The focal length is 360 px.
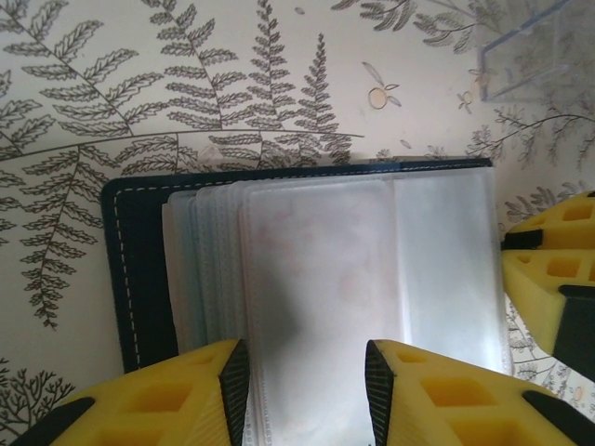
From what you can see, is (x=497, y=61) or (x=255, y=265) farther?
(x=497, y=61)

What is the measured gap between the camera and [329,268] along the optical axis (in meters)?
0.110

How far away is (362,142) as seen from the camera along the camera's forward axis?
13.2 centimetres

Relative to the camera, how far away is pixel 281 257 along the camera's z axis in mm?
103

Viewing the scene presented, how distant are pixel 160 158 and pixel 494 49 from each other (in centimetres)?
15.8

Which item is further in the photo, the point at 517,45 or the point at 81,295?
the point at 517,45

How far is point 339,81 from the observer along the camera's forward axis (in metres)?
0.127

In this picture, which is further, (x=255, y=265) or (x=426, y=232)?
(x=426, y=232)

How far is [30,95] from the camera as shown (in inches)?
3.33

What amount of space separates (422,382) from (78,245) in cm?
8.6

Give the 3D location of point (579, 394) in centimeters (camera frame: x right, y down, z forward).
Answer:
(17.4, 10.7, 22.4)

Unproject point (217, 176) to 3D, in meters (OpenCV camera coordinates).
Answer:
(-0.024, -0.014, 0.106)

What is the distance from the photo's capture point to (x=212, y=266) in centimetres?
9.7

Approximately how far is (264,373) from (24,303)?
6.3 centimetres

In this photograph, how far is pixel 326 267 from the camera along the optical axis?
110mm

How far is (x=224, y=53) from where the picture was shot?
0.106 metres

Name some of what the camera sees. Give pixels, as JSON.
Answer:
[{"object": "clear sleeves", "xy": [437, 260]}]

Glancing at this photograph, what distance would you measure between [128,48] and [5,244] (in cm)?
5.7
